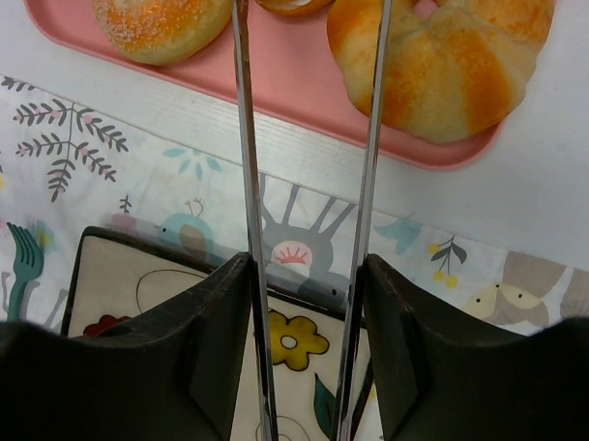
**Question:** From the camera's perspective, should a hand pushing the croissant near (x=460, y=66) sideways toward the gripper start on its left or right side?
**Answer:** Right.

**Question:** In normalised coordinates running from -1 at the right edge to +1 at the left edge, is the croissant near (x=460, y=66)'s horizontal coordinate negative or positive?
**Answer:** Negative.

